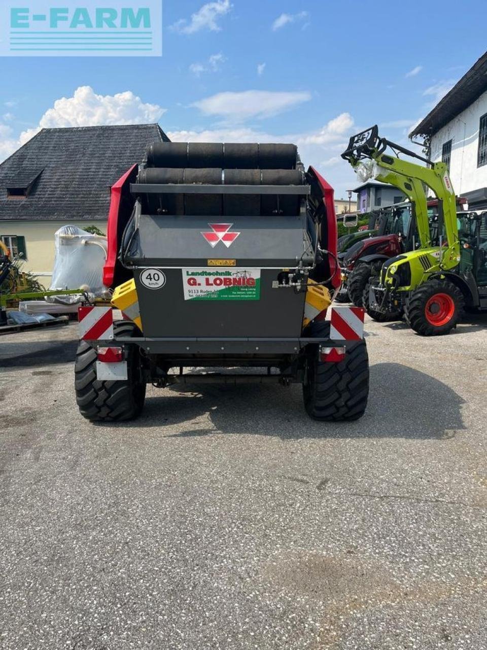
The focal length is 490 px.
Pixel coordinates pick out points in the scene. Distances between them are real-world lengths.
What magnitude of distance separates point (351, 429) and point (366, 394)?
352 millimetres

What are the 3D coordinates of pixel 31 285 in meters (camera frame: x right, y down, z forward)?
(-5.83, -1.08, 13.35)

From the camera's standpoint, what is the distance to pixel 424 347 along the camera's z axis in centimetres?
827

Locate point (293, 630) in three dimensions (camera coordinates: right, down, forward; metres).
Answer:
(0.22, 1.36, 2.16)

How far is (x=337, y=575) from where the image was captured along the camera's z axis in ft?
8.23

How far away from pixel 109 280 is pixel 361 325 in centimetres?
236

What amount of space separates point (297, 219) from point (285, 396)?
216 cm

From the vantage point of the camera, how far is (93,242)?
40.8 feet

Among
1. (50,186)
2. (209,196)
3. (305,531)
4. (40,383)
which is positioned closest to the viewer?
(305,531)

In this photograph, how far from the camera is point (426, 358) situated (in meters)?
7.44

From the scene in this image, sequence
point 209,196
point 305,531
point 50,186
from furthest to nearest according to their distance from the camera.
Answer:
point 50,186 > point 209,196 > point 305,531

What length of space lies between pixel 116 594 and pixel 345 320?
9.42ft

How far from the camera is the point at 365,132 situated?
9.52 m

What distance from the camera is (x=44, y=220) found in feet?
76.6

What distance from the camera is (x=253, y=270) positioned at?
3.96 m

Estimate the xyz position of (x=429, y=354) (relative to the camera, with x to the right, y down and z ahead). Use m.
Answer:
(2.96, 0.46, 7.73)

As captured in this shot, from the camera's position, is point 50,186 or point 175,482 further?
point 50,186

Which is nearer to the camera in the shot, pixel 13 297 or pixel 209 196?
pixel 209 196

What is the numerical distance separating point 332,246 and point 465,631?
3437 mm

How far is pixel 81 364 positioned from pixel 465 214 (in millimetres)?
8429

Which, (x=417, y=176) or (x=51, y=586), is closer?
(x=51, y=586)

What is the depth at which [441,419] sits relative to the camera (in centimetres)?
479

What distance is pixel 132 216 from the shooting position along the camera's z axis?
450 cm
